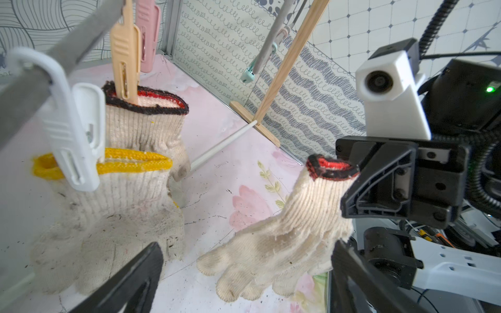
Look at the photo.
Relative to the gripper, how far over to the left or right is the yellow-cuffed glove near (x=108, y=194)? (Unit: inches) Round it. Use a full sentence.
The arm's lateral step to align the jaws with the yellow-cuffed glove near (x=108, y=194) is 4 inches to the left.
Sideways adjustment for the red-cuffed glove near (x=146, y=127)? (Unit: inches) Round it. Use a full sentence.
Measured left/right from the fingertips, the red-cuffed glove near (x=146, y=127) sits 4 inches to the left.
left/right distance from the fingertips to the beige peg near (x=126, y=53)
(Unit: inches) Round it. Use a full sentence.
The lateral move that lines the hand up with the beige peg near (x=126, y=53) is 3 inches to the left.
From the jaws, how far left or right is the white peg near (x=73, y=129)? (Unit: inches) Round it. Use a full sentence.
Taken left-right from the claw, the white peg near (x=73, y=129) is located 3 inches to the left.
Relative to the claw's center line in the wrist camera, how far up or down is the beige peg near (x=126, y=53)? (Unit: inches) Round it. Use a full sentence.
In the wrist view, the vertical jog that puts the tool tip in line with the beige peg near (x=126, y=53) is 4 inches up.
